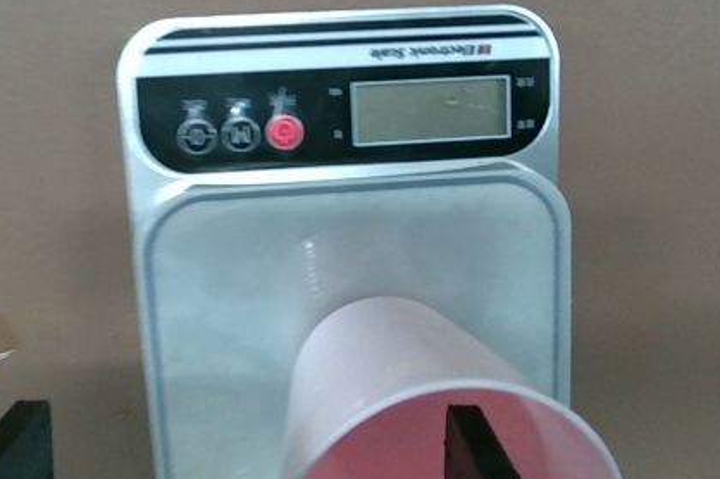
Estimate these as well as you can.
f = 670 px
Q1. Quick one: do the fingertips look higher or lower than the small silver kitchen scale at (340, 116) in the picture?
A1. lower

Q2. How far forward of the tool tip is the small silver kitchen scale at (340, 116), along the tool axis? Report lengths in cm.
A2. 6.6 centimetres

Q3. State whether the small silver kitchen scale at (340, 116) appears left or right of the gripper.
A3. right

